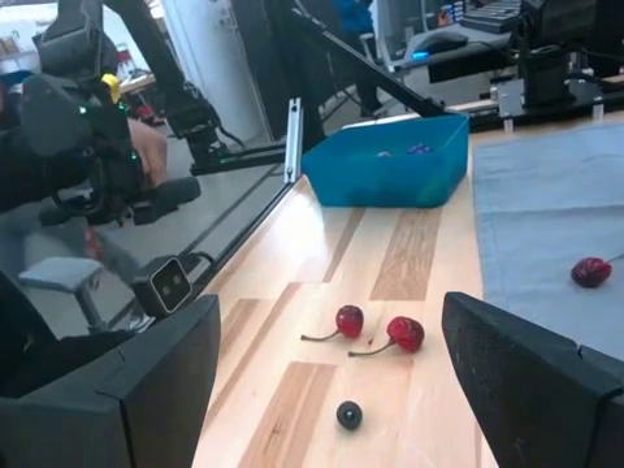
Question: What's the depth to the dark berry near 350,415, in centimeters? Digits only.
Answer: 25.5

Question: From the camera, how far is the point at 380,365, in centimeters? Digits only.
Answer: 29.2

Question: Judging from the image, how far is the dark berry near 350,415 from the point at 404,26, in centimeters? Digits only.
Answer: 362.9

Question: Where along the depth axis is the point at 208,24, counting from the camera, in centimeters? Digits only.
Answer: 354.2

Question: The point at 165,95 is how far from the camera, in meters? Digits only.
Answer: 0.766

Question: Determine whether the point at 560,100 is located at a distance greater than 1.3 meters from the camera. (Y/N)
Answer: N

